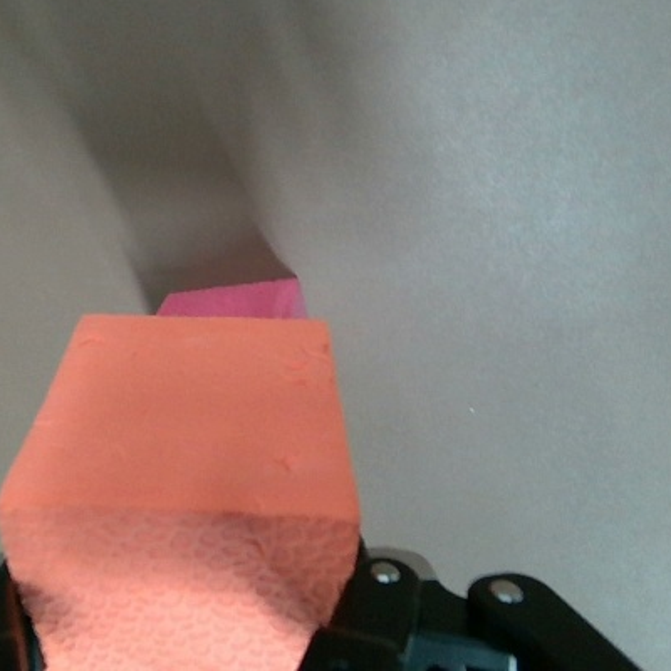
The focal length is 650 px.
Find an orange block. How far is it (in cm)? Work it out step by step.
Position in the image: (176, 507)
Edges: (0, 493), (354, 493)
Span in pixels = 354 - 0 = 354 px
Actual span ~ 5.6 cm
Depth = focal length * actual span / span in pixels = 650 * 5.6 / 354 = 10.3 cm
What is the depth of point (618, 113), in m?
0.219
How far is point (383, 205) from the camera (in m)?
0.250
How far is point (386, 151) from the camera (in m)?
0.240
